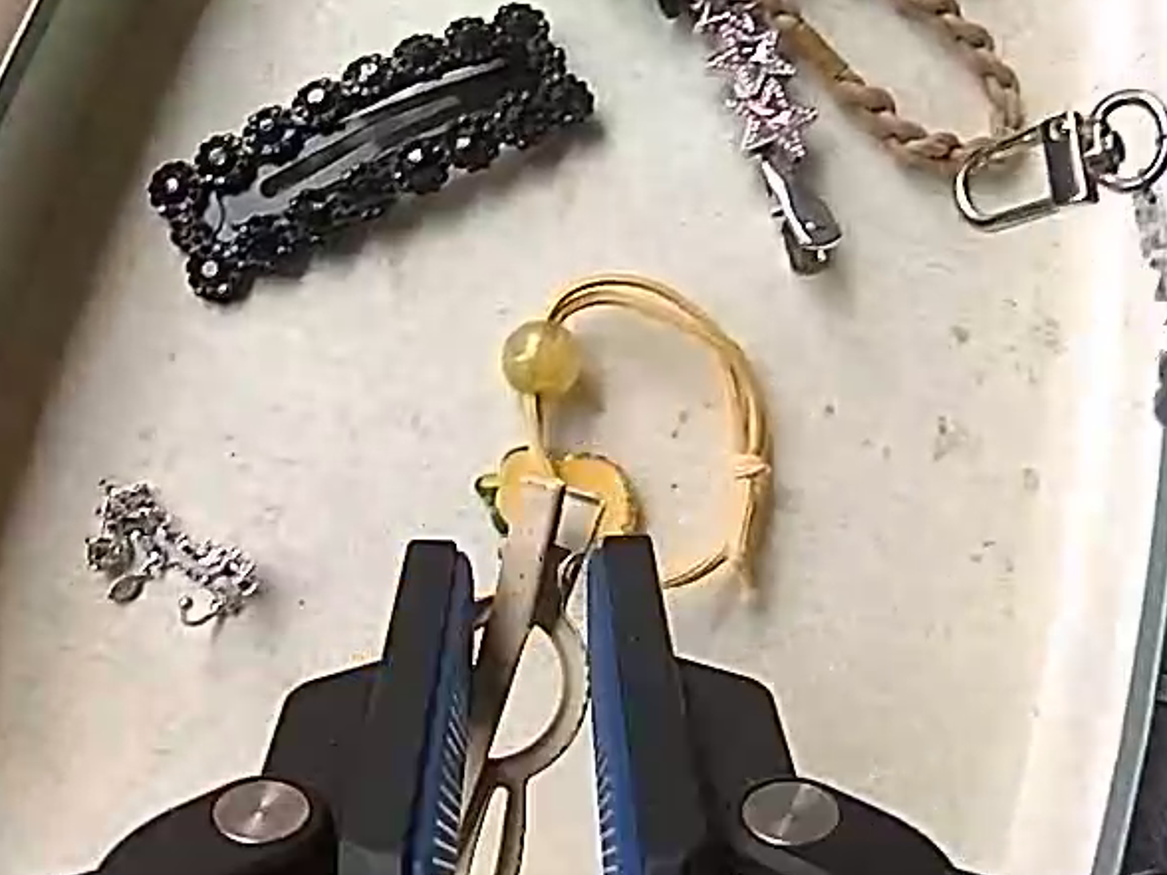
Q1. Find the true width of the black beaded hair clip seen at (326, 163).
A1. 2.6 cm

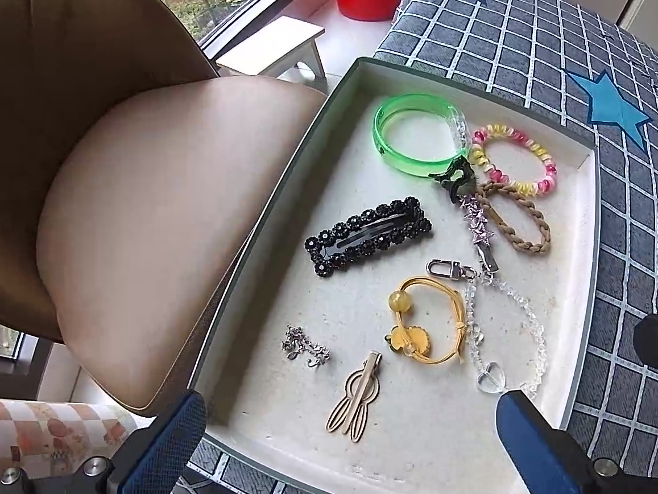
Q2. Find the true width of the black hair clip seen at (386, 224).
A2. 2.7 cm

